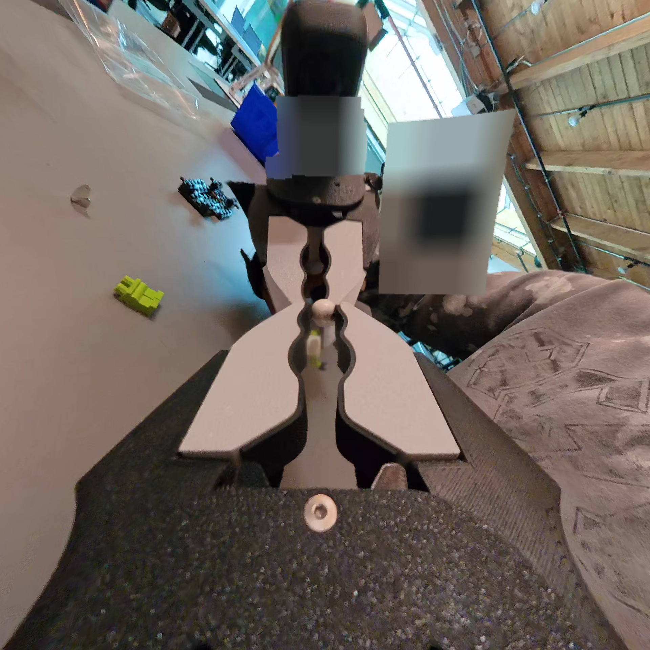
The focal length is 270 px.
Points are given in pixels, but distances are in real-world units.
How far apart, point to point, are point (274, 210) and point (189, 122)? Write numbers in words.
fourteen inches
How far away does point (319, 203) sit from the point where this was shot? Write numbers in words.
seven inches
Point (399, 74) — depth? Write numbers in words.
one hundred ninety-three inches
camera to point (596, 10) distance pls
Write numbers in words.
one hundred inches
Point (189, 122) is how far from the camera? Write numbers in words.
sixteen inches
From this vantage point, how far off is point (274, 210)? Write numbers in words.
seven inches
how much deeper in the frame is point (131, 160) than point (140, 599)
Write numbers in words.
eight inches
Determine the distance from point (399, 74) to point (319, 203). Write numbers in words.
two hundred sixty inches
